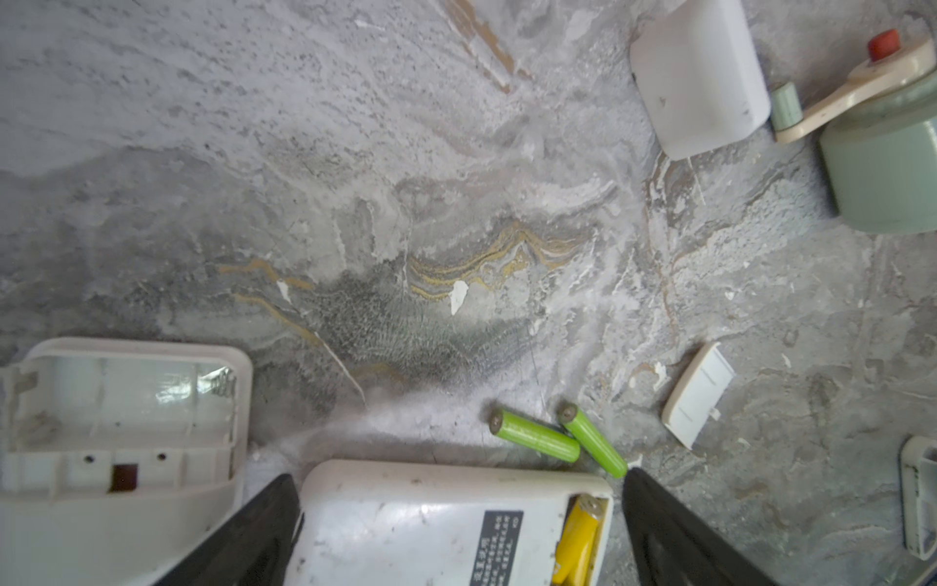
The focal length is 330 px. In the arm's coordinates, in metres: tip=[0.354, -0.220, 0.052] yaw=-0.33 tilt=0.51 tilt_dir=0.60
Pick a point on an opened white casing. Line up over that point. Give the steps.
Opened white casing: pixel (121, 422)
Spot straight below the gripper: (423, 430)
Gap right in the picture ≈ -0.091 m
Gap up in the picture ≈ 0.019 m
Picture right, in the arm's axes = (cos(yaw), sin(yaw)) = (cos(-0.33), sin(-0.33)) = (0.946, -0.324)
Picture up, in the arm's axes = (-sin(yaw), cos(yaw)) = (0.324, 0.946)
Move = gap right × picture right + gap up × picture up = -0.091 × (0.946, -0.324) + 0.019 × (0.324, 0.946) = (-0.080, 0.047) m
New position = tip + move = (0.354, -0.220) + (-0.080, 0.047) = (0.274, -0.173) m
Distance to move = √((-0.080)² + 0.047²) = 0.093 m
Lined up before moving (within 0.02 m)? 0.093 ≥ 0.02, so no
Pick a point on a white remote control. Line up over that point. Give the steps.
White remote control: pixel (431, 523)
Spot straight below the gripper: (423, 430)
Gap right in the picture ≈ -0.001 m
Gap up in the picture ≈ -0.026 m
Picture right, in the arm's axes = (cos(yaw), sin(yaw)) = (cos(-0.33), sin(-0.33)) = (0.946, -0.324)
Picture up, in the arm's axes = (-sin(yaw), cos(yaw)) = (0.324, 0.946)
Move = gap right × picture right + gap up × picture up = -0.001 × (0.946, -0.324) + (-0.026) × (0.324, 0.946) = (-0.009, -0.024) m
New position = tip + move = (0.354, -0.220) + (-0.009, -0.024) = (0.345, -0.244) m
Distance to move = √((-0.009)² + (-0.024)²) = 0.026 m
Lined up before moving (within 0.02 m)? 0.026 ≥ 0.02, so no
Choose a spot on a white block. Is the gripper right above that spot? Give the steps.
White block: pixel (699, 81)
Spot straight below the gripper: (423, 430)
Gap right in the picture ≈ 0.106 m
Gap up in the picture ≈ 0.128 m
Picture right, in the arm's axes = (cos(yaw), sin(yaw)) = (cos(-0.33), sin(-0.33)) = (0.946, -0.324)
Picture up, in the arm's axes = (-sin(yaw), cos(yaw)) = (0.324, 0.946)
Move = gap right × picture right + gap up × picture up = 0.106 × (0.946, -0.324) + 0.128 × (0.324, 0.946) = (0.142, 0.087) m
New position = tip + move = (0.354, -0.220) + (0.142, 0.087) = (0.496, -0.133) m
Distance to move = √(0.142² + 0.087²) = 0.167 m
Lined up (within 0.02 m)? 0.167 ≥ 0.02, so no
